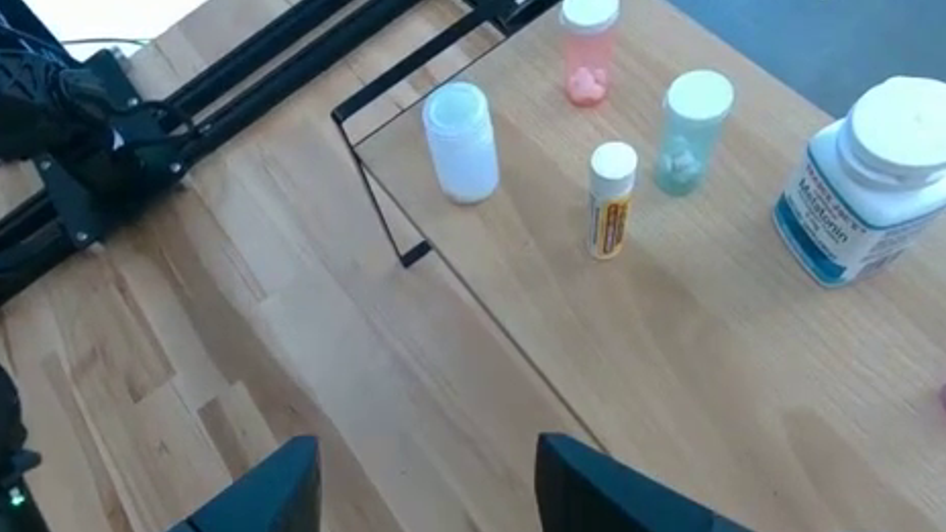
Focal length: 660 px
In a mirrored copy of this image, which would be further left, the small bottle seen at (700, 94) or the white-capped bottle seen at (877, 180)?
the white-capped bottle

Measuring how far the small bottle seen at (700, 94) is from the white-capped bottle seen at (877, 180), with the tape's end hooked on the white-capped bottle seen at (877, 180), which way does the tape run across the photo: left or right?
left

